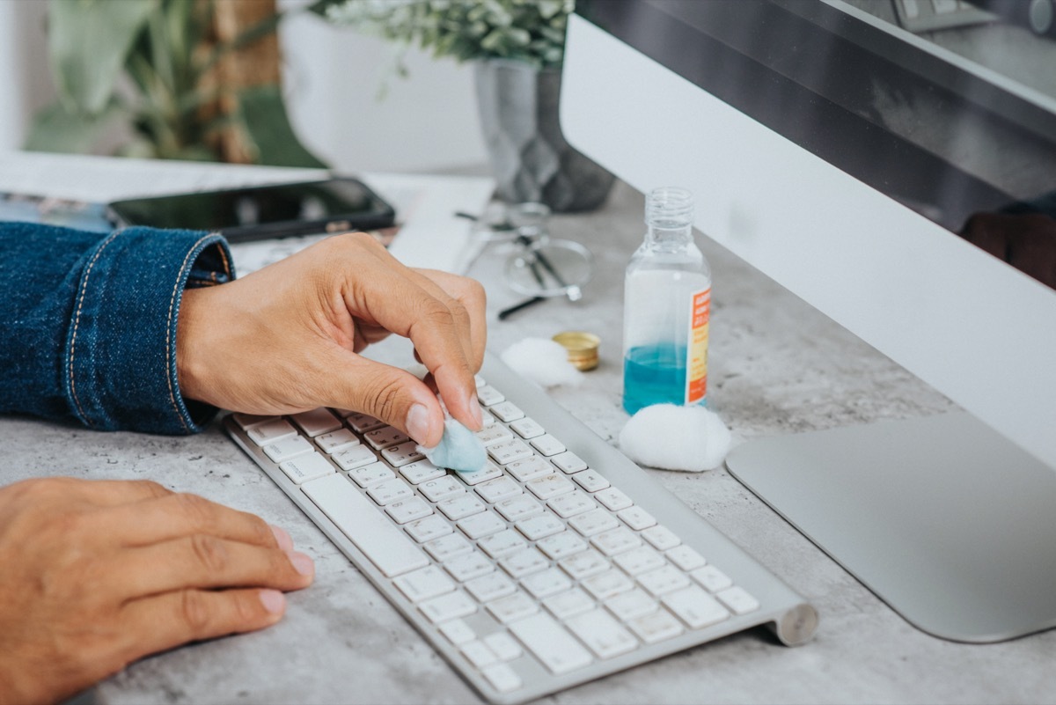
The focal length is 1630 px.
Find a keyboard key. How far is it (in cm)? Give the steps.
Pixel: (365, 525)
Opposite edges: (311, 481), (414, 569)
Size in the image = √((414 - 311)² + (569 - 481)²) = 135 px
Physical size ≈ 5.3 cm
Depth = focal length × physical size / size in the image = 1630 × 5.3 / 135 = 64.0 cm
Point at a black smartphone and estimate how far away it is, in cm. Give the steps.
Pixel: (263, 210)
Opposite edges: (109, 215), (392, 208)
Size in the image = √((392 - 109)² + (215 - 208)²) = 283 px
Physical size ≈ 16.6 cm
Depth = focal length × physical size / size in the image = 1630 × 16.6 / 283 = 95.6 cm
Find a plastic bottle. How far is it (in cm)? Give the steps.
Pixel: (665, 309)
Opposite edges: (661, 402), (671, 187)
Size in the image = √((671 - 661)² + (402 - 187)²) = 215 px
Physical size ≈ 9.8 cm
Depth = focal length × physical size / size in the image = 1630 × 9.8 / 215 = 74.3 cm
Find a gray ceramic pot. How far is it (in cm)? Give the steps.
Pixel: (533, 139)
Opposite edges: (487, 62), (575, 210)
Size in the image = √((575 - 487)² + (210 - 62)²) = 172 px
Physical size ≈ 10.7 cm
Depth = focal length × physical size / size in the image = 1630 × 10.7 / 172 = 101.4 cm
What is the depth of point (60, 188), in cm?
100.4
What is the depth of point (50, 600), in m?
0.584
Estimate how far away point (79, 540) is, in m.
0.593
